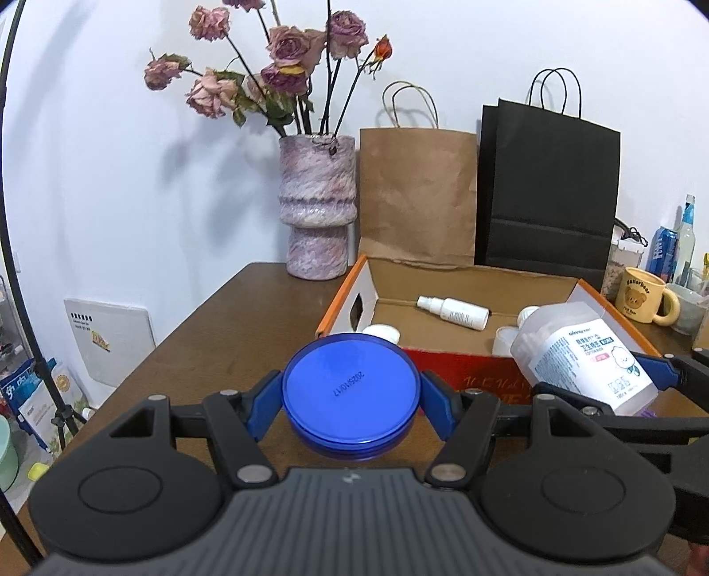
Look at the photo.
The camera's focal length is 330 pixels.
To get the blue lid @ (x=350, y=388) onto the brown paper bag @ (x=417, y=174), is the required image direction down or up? up
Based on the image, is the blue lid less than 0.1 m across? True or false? true
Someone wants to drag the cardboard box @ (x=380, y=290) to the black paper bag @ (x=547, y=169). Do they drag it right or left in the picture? right
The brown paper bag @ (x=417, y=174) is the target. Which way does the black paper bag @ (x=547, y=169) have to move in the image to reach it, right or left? left
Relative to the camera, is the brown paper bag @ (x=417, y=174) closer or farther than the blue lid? farther
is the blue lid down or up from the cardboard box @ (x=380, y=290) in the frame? down
